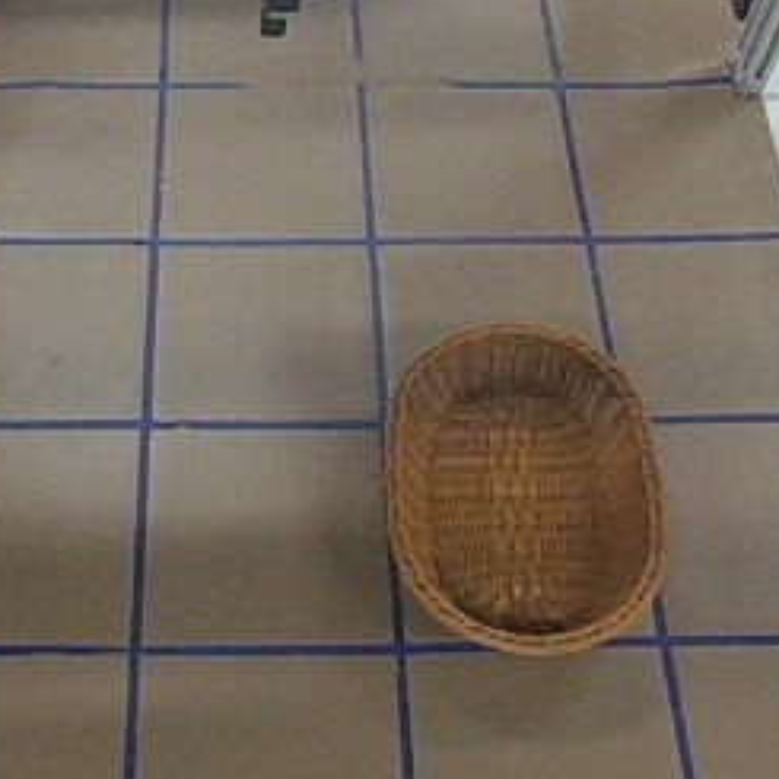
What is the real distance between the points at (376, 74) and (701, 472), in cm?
63.7
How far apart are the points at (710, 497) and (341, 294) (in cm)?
43.1
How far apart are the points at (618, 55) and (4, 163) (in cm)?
76.3
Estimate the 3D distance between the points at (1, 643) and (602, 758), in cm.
54.4
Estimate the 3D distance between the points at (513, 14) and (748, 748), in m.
0.952
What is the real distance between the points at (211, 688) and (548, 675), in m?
0.303
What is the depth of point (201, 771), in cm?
100.9
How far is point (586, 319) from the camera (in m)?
1.246
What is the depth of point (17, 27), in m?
1.472
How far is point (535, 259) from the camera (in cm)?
128.7
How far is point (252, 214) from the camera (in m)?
1.319
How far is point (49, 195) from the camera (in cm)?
133.5
